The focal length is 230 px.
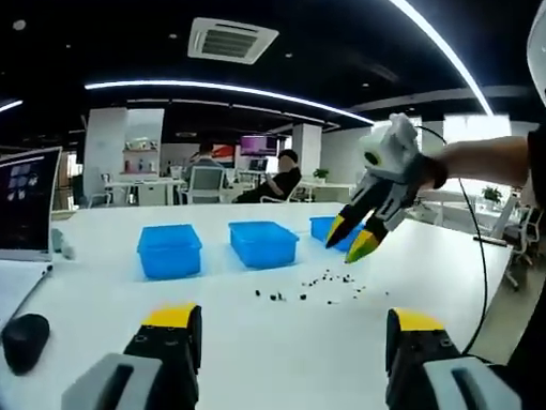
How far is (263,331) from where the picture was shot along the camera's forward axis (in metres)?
0.241

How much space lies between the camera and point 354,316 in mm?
267

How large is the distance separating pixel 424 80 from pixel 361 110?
68.23 inches

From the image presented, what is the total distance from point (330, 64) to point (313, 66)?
0.257 metres

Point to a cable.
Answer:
(485, 276)

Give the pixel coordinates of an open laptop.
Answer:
[17,202]

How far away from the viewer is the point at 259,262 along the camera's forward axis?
43.1 cm

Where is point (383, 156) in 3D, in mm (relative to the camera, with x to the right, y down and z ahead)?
(133, -59, 245)

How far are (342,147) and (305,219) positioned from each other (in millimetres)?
4549

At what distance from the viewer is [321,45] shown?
2.221 m

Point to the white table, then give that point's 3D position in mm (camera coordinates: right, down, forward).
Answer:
(251, 359), at (-25, 158, 192)

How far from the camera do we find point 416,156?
0.244m

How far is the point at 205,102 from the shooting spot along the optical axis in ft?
13.971

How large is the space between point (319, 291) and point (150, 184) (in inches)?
123.69

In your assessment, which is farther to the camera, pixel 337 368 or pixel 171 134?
pixel 171 134

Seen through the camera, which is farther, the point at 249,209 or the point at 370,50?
the point at 370,50

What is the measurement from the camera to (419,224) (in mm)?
885

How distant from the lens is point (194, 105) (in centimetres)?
434.0

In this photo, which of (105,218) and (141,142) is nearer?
(105,218)

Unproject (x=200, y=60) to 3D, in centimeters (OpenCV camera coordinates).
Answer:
(-106.7, -205.7, 262.9)

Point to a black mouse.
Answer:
(26,339)
